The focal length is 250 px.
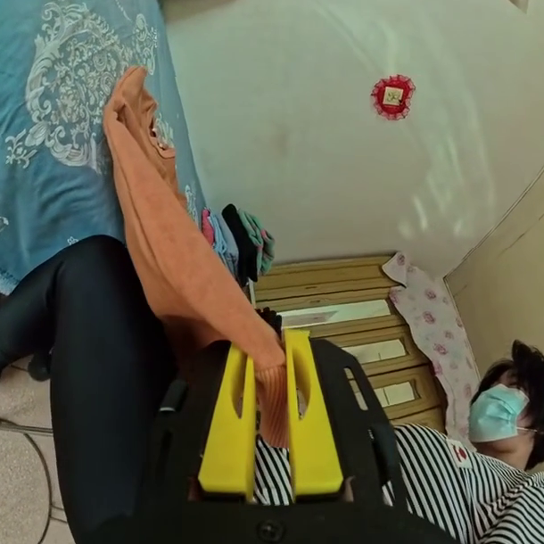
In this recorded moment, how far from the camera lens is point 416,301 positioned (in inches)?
91.10

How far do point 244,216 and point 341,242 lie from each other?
4.015 ft

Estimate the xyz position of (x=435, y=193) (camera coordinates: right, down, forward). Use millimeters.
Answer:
(1483, -805, 2033)

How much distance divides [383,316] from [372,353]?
412 millimetres

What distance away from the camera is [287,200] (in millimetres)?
1986

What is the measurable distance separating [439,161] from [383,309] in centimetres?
146.3

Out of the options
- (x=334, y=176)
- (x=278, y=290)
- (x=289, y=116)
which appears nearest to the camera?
(x=289, y=116)

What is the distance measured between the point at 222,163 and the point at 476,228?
2900 millimetres

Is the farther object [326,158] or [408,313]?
[408,313]

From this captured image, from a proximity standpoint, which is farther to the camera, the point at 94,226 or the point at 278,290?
the point at 278,290

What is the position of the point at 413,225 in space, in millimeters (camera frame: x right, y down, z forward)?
(1440, -550, 2385)

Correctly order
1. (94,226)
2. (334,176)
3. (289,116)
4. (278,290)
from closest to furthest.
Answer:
(94,226)
(289,116)
(334,176)
(278,290)

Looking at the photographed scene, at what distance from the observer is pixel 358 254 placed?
8.872 feet

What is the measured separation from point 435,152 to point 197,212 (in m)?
1.814

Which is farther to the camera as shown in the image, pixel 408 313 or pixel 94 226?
pixel 408 313

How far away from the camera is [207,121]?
53.30 inches

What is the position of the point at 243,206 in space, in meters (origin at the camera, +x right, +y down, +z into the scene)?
(-0.222, -0.519, 1.964)

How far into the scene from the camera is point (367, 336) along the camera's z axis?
2.196 meters

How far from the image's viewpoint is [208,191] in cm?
178.7

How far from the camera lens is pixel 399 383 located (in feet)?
6.380

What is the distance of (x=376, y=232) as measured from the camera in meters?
2.433

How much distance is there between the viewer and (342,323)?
7.472 feet

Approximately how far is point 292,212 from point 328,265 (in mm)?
782
